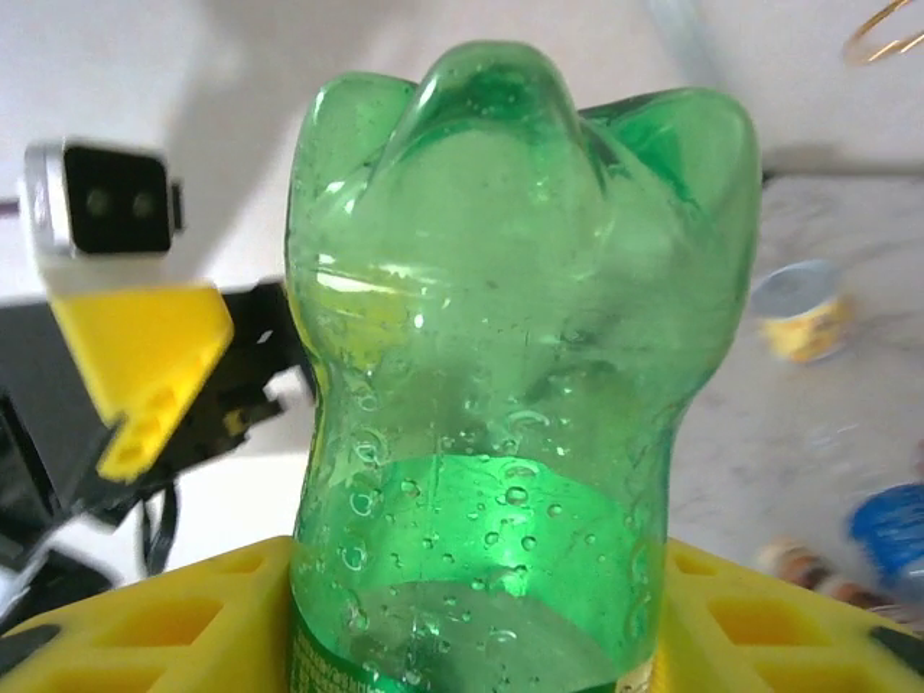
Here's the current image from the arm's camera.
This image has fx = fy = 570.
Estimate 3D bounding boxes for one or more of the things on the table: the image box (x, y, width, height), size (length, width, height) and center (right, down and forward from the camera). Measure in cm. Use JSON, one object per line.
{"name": "yellow tin can", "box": [751, 260, 101, 104], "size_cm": [7.2, 6.9, 6.1], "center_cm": [32.5, -2.7, 53.2]}

